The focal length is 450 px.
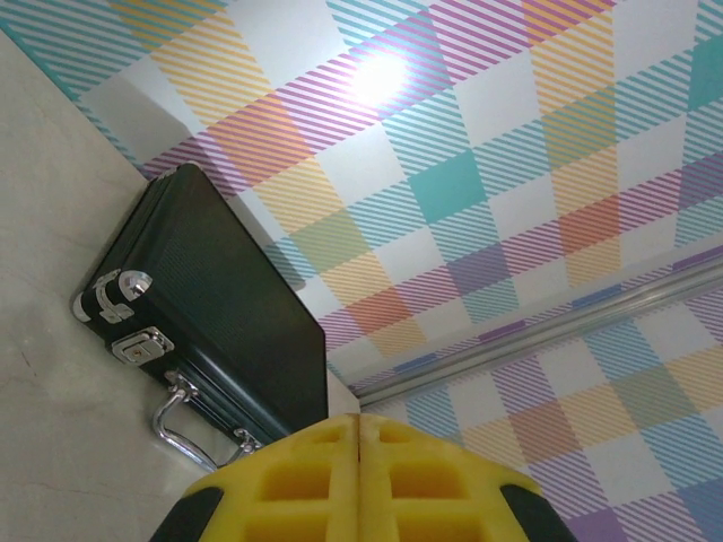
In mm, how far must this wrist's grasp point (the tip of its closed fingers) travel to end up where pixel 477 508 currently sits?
38

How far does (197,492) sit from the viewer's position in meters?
0.063

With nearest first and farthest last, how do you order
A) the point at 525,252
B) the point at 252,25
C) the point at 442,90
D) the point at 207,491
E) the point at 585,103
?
the point at 207,491
the point at 252,25
the point at 442,90
the point at 585,103
the point at 525,252

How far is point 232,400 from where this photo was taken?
0.384 meters

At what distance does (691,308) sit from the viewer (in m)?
0.753

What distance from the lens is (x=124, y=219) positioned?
42.0cm

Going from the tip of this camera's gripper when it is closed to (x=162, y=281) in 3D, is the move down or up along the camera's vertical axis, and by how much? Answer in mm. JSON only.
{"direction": "up", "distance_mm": 28}

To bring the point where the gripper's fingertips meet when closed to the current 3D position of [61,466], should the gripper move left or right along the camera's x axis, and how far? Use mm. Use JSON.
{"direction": "left", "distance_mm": 182}

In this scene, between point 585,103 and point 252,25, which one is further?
point 585,103

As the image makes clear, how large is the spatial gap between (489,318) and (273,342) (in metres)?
0.474

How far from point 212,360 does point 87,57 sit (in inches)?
12.47

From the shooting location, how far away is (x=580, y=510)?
2.127 feet

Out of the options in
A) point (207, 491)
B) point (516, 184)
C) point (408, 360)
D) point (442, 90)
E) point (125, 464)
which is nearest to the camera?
point (207, 491)

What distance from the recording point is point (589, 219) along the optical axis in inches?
26.05

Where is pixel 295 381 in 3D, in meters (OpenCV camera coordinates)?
(-0.064, 0.116, 0.474)

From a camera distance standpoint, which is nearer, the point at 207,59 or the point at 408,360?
the point at 207,59

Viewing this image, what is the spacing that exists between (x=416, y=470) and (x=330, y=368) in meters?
0.779

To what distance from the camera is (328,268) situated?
656mm

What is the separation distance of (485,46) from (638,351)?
58.1 cm

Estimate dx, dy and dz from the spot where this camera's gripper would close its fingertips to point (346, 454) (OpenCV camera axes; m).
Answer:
(-0.002, -0.005, -0.020)

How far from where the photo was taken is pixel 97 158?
1.378 feet

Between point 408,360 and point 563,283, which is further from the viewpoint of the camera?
point 408,360

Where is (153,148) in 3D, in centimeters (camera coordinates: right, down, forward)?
(-22.4, -13.8, 48.9)

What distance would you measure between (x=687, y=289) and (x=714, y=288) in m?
0.043

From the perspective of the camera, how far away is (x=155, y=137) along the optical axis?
48.2cm

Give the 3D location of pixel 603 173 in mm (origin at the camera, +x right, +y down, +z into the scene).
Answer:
(342, -137, 606)

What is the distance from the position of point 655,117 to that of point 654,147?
0.046m
